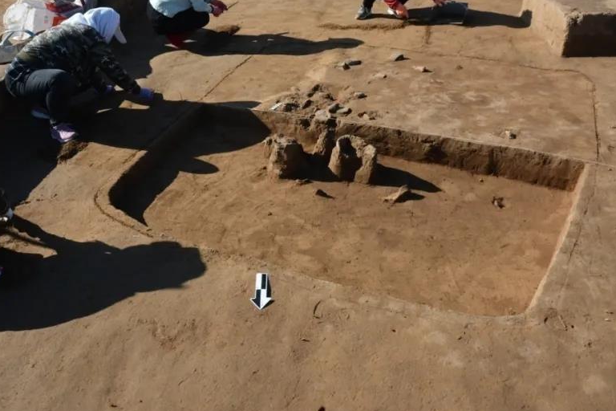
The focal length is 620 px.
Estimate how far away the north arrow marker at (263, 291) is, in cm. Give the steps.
Edges: (266, 272), (259, 310)
True size parallel to the image plane: about 16.1 cm
Apparent size = sqrt((266 - 259)^2 + (310 - 272)^2) = 39 px
Distance = focal length * true size / apparent size = 620 * 16.1 / 39 = 255.9 cm
